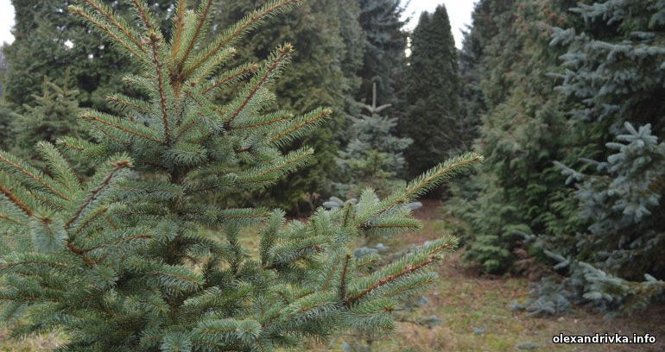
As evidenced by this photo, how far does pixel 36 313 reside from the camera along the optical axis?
5.24 feet

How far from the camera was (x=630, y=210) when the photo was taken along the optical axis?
487 cm

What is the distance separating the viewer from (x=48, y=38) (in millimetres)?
14016

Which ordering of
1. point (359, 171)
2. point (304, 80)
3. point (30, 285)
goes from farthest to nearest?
point (304, 80), point (359, 171), point (30, 285)

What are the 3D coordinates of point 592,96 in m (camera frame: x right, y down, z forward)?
(3.60, -1.11, 6.59)

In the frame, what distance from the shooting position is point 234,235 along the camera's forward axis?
206 cm

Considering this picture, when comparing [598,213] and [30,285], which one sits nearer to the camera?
[30,285]

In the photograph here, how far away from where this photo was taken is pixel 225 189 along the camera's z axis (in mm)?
2096

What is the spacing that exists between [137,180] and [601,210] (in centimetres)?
534

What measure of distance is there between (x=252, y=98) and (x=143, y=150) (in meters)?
0.47

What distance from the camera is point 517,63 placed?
13.4 metres

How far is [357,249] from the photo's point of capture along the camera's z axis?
5.01 m

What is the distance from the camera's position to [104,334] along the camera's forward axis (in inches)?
67.1

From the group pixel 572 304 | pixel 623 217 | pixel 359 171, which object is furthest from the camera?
pixel 359 171

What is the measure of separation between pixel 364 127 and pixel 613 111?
5935mm

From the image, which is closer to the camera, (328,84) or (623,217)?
(623,217)

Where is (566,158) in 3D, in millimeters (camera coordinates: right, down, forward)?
(3889, -295, 7922)

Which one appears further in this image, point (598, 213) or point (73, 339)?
point (598, 213)

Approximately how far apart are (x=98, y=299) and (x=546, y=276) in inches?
317

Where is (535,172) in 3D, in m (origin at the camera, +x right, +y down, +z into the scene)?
(3.74, -0.07, 8.78)

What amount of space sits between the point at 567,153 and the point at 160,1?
11.8 m

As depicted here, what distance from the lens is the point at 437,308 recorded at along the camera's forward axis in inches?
322

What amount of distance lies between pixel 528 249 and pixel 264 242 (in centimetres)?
802
